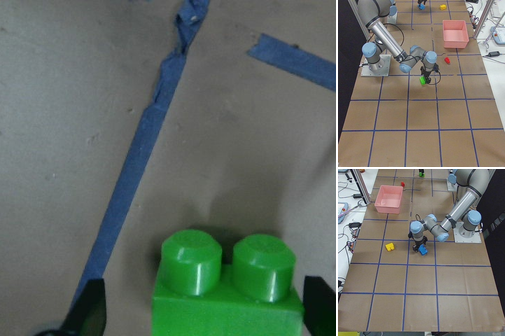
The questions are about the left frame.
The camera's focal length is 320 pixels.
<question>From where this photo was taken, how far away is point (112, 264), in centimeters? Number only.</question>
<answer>16.8</answer>
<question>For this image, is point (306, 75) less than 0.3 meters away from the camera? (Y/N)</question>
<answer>Y</answer>
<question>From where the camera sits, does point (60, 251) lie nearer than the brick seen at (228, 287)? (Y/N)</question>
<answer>N</answer>
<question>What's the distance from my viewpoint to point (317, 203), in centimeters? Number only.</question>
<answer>14.6</answer>
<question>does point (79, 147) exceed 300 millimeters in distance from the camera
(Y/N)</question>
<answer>N</answer>
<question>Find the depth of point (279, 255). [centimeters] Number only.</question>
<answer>13.4</answer>
